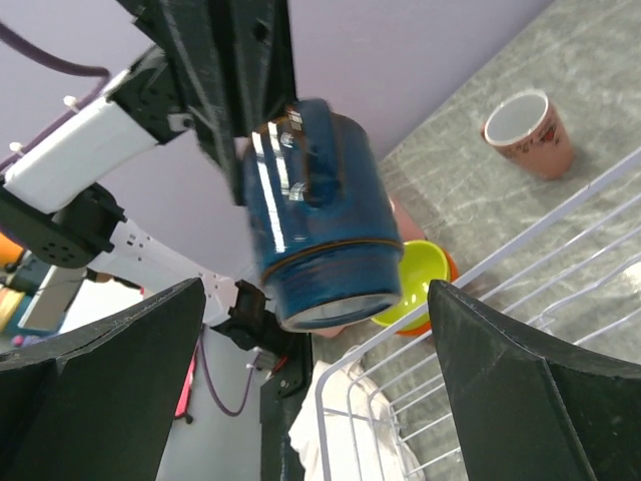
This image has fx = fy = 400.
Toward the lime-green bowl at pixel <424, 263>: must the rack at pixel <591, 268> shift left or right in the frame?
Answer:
left
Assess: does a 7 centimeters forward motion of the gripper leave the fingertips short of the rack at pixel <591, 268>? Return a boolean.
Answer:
True
